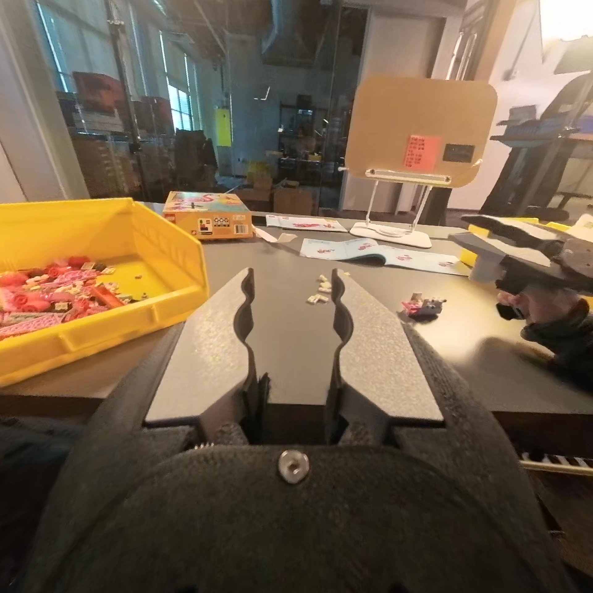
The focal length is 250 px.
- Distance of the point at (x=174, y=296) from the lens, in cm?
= 28.2
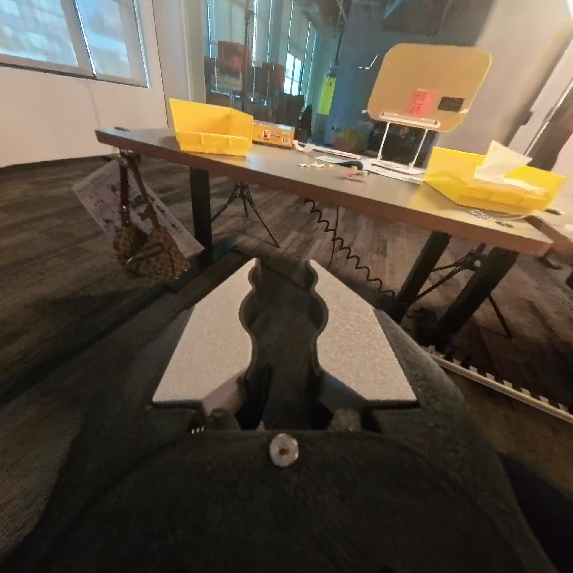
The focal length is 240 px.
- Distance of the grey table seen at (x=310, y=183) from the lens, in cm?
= 59.4
